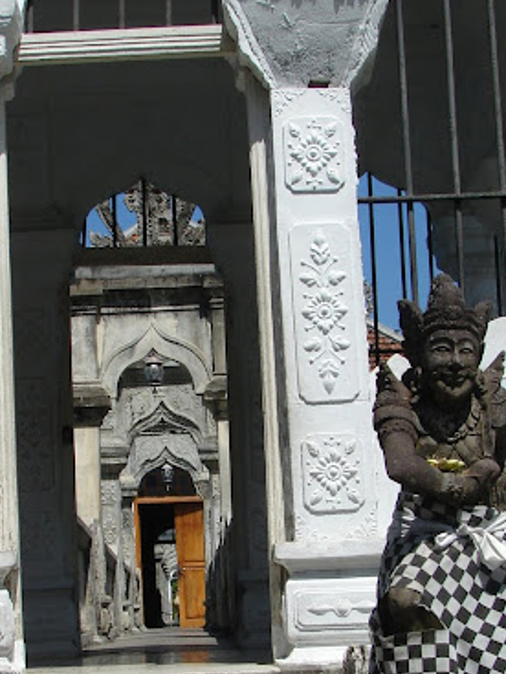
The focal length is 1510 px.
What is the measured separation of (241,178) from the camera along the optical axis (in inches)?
497

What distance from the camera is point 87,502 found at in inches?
895

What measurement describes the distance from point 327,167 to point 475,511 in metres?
3.01

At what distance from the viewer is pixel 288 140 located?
7906 millimetres

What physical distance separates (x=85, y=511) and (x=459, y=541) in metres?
18.0

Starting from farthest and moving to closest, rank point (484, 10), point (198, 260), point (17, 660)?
1. point (198, 260)
2. point (484, 10)
3. point (17, 660)

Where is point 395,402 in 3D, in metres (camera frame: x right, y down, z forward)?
(0.50, 0.23, 5.35)

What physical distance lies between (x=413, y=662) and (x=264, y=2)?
4113mm

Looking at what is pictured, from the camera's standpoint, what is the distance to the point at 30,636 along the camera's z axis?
39.6 ft

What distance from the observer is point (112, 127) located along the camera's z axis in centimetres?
1290

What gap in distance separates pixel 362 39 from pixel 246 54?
61 centimetres

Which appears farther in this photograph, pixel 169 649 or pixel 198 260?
pixel 198 260

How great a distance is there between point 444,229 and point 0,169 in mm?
5222

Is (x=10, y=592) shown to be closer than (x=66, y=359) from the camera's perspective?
Yes

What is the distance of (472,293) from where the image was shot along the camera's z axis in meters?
11.8

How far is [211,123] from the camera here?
1282 centimetres

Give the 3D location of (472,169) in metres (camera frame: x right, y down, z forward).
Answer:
(1.72, -1.31, 12.05)

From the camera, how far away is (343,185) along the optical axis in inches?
310

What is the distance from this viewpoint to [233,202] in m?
12.6

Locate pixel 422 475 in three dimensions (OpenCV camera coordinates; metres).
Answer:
(0.58, 0.48, 5.17)

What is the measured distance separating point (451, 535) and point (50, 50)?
424 centimetres

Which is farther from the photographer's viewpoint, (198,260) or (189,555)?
(189,555)

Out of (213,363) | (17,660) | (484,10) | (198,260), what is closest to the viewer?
(17,660)
